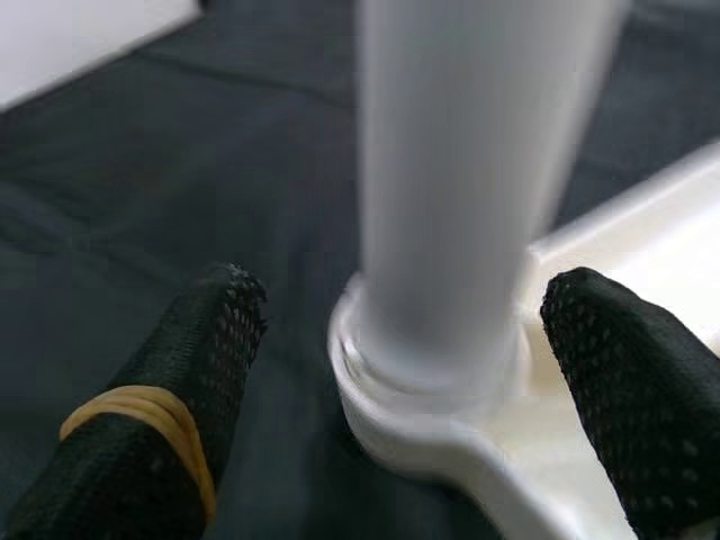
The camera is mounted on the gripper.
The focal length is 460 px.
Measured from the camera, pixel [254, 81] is 34 centimetres away.
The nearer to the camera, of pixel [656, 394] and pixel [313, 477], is pixel [656, 394].
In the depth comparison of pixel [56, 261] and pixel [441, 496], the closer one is pixel [441, 496].
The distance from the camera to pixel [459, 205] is 9 centimetres.
